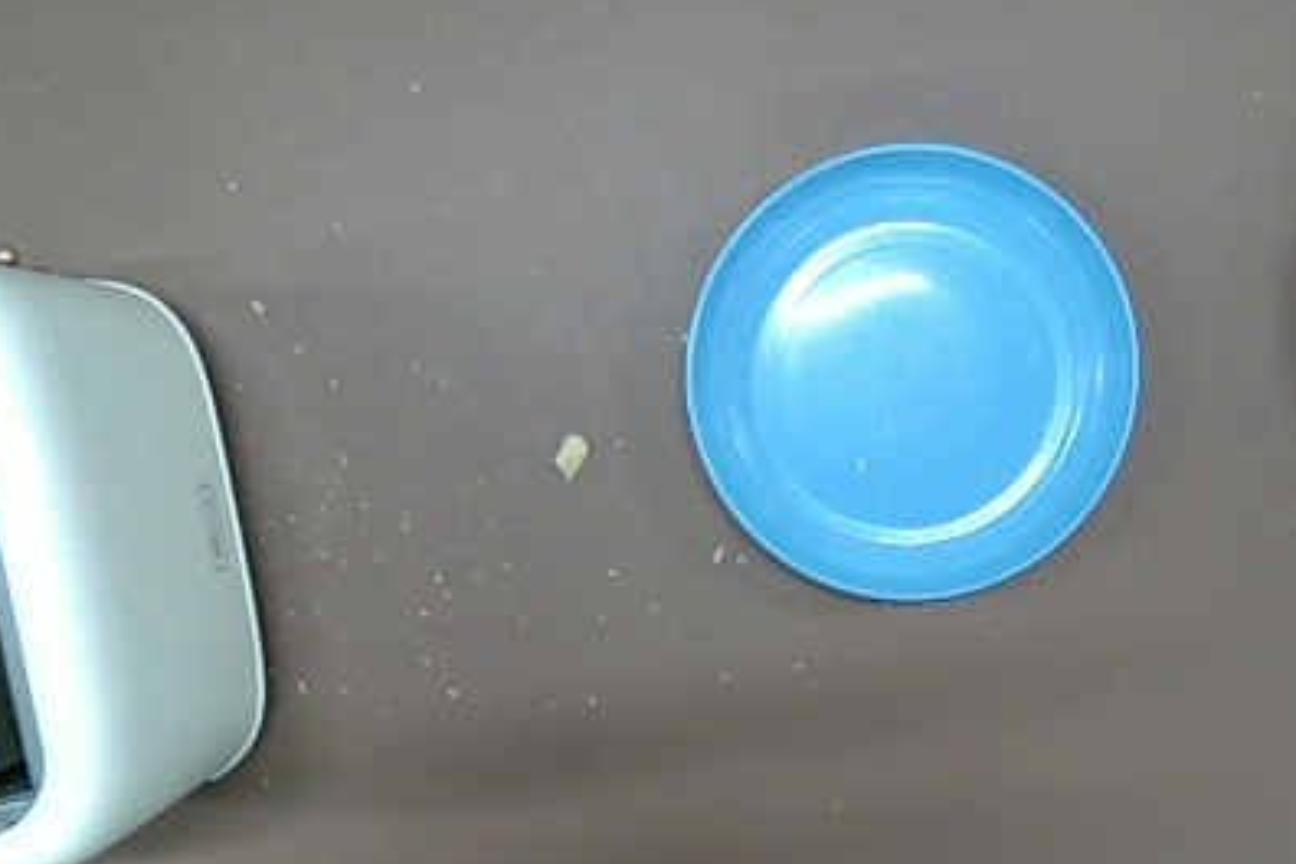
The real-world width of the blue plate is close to 0.198 m.
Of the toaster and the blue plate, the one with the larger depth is the blue plate.
